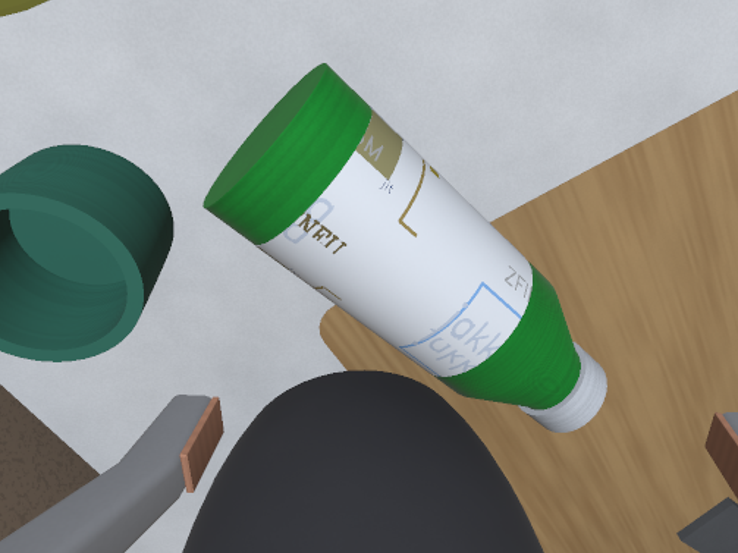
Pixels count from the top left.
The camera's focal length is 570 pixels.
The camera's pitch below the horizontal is 60 degrees.
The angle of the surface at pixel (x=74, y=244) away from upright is 90 degrees.
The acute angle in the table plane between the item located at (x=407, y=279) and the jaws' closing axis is 45 degrees.
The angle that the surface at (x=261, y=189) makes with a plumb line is 82 degrees.
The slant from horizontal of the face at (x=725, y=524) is 0 degrees.
